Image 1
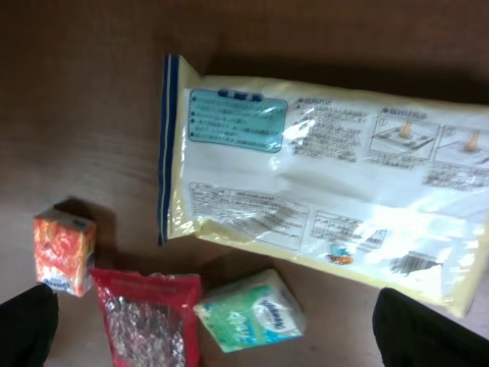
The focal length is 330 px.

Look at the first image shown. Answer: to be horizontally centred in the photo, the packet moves left.
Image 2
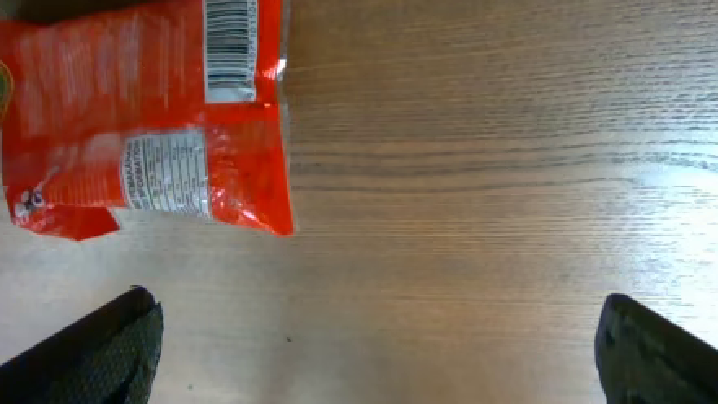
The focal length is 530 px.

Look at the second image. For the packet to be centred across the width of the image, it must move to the right.
